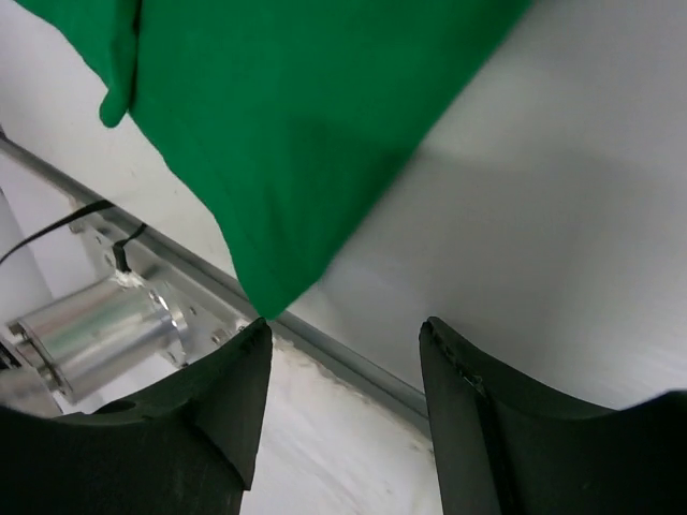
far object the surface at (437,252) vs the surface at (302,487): The surface at (302,487)
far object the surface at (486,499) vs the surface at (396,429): The surface at (396,429)
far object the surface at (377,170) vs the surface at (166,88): The surface at (166,88)
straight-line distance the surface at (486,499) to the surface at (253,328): 8.0 centimetres
